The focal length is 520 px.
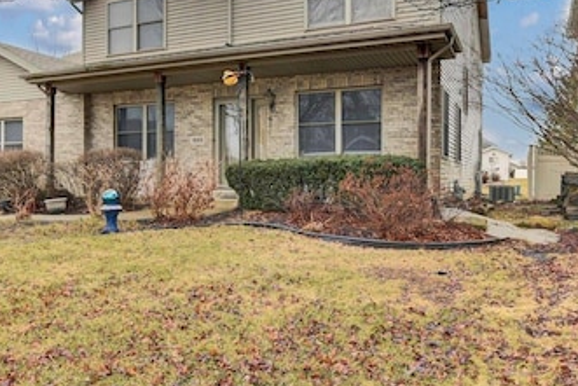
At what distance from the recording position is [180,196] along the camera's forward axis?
8.85 metres

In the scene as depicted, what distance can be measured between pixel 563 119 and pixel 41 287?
7.45m

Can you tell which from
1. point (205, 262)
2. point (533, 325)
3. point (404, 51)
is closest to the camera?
point (533, 325)

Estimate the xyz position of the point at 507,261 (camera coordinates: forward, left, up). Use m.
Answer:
(6.04, -2.49, -0.77)

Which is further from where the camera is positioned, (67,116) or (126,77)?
(67,116)

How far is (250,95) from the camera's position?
480 inches

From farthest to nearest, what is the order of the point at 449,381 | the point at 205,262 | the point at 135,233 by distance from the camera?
the point at 135,233, the point at 205,262, the point at 449,381

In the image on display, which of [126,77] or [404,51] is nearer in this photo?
[404,51]

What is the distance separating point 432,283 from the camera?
5035 mm

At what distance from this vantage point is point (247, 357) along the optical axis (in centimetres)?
362

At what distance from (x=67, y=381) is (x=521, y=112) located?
26.2 ft

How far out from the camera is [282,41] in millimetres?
11845

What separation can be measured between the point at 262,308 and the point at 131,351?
1.17 metres

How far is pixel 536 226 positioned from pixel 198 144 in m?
7.81

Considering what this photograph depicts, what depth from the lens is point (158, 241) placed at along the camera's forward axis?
710 cm

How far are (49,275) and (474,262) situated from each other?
468cm

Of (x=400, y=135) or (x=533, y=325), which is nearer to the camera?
(x=533, y=325)

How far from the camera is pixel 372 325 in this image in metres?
4.00

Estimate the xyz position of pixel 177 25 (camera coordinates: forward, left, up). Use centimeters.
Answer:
(1363, 298, 446)

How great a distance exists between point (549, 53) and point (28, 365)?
330 inches

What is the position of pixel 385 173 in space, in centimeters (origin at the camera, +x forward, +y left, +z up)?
(859, -157, 32)

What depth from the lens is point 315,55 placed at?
10.1 meters

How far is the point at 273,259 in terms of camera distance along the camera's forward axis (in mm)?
6035
